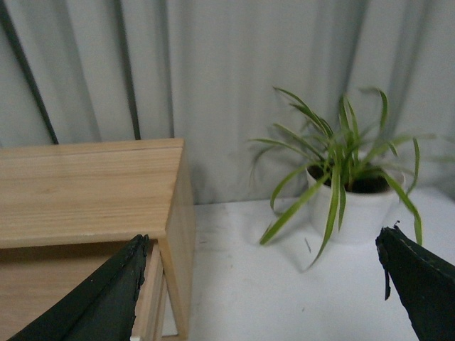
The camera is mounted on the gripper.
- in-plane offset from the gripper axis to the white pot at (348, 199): right 0.196 m, then down 0.208 m
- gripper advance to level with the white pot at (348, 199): 0.317 m
